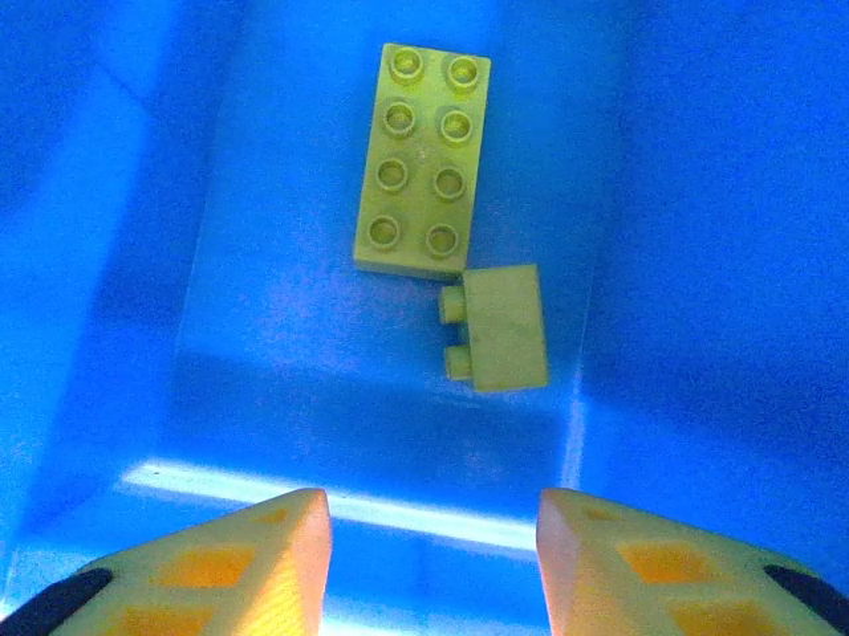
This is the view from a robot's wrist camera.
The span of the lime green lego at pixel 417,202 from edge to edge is 3 centimetres.
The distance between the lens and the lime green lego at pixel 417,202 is 15 centimetres.
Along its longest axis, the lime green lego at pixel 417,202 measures 6 centimetres.
